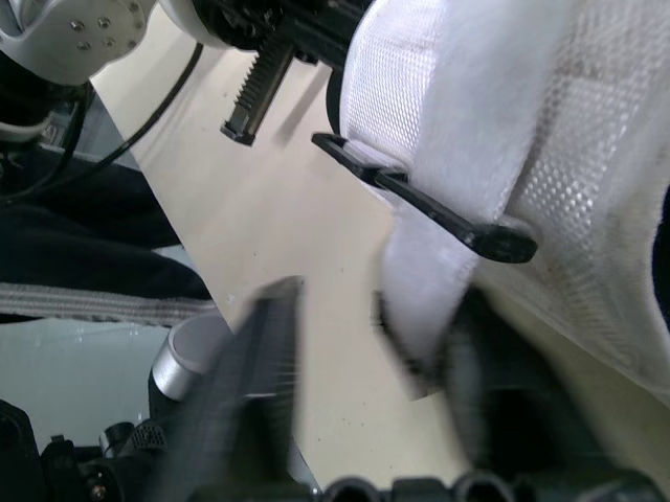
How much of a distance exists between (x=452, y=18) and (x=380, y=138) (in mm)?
34

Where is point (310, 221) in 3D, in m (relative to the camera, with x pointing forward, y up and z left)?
(0.190, 0.015, 0.012)

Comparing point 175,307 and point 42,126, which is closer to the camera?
point 42,126

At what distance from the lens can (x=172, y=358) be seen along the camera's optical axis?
326 mm

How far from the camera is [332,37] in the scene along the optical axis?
0.123m

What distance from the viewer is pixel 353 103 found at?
109 millimetres

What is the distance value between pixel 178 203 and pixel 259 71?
0.137 metres

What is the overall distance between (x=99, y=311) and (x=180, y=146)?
18.49 inches

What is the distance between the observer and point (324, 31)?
4.89 inches

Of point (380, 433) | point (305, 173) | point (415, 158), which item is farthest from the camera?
point (305, 173)

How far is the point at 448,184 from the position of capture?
7.0 centimetres

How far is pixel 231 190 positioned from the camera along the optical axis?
0.762 feet

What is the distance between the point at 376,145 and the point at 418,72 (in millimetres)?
21

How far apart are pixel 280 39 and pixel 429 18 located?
74mm

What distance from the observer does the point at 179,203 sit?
263 millimetres

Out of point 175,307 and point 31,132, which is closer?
point 31,132

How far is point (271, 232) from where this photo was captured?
0.205 m

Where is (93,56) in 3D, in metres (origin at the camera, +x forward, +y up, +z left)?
(0.184, 0.089, 0.109)

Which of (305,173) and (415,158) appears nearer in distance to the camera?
(415,158)

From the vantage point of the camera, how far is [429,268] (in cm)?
7.1

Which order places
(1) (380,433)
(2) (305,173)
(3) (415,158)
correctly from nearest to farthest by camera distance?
(3) (415,158)
(1) (380,433)
(2) (305,173)

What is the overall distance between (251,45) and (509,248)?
132mm

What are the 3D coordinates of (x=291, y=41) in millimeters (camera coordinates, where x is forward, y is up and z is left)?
(138, 72, 15)
